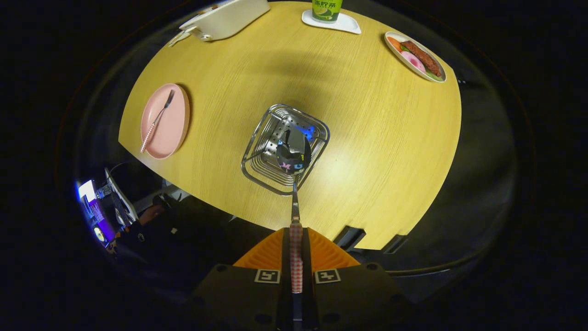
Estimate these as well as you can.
> From the camera, how far is the spot at pixel (375, 92)?
About 8.2 in.
> Where along the depth axis is the pink plate at (177, 124), counting from the camera?
Approximately 9.7 in.
> Tell me how far it is between the pink plate at (177, 124) and the spot at pixel (375, 92).
Just about 16.5 in.
> How far is the spot at pixel (351, 100) from me, looking through this camera?
It's 8.6 in away.
> Determine the distance from the spot at pixel (219, 123) to the spot at pixel (271, 149).
Somewhere around 4.8 in.
> I want to know how far the spot at pixel (313, 77) is from the camera.
I'd estimate 8.3 in.
> Check whether the distance from the camera to the spot at pixel (219, 123) is below 6.2 in.
No.
> Give an estimate of the distance between the spot at pixel (313, 77) and the spot at pixel (247, 215).
It's about 13.2 in.
